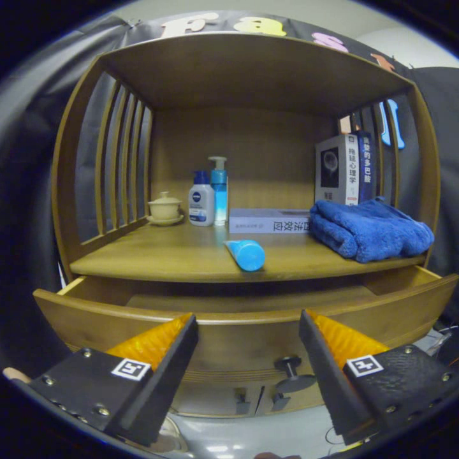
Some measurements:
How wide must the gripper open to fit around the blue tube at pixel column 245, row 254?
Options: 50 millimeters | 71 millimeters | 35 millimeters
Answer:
35 millimeters
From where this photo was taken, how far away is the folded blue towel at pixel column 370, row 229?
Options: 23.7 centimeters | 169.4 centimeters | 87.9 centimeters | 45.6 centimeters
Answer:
23.7 centimeters
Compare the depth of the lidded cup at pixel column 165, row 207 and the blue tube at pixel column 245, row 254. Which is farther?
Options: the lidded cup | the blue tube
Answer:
the lidded cup
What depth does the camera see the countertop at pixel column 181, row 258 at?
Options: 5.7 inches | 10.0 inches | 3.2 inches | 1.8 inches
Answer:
10.0 inches
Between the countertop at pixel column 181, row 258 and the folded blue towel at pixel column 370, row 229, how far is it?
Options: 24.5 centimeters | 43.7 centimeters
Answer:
24.5 centimeters
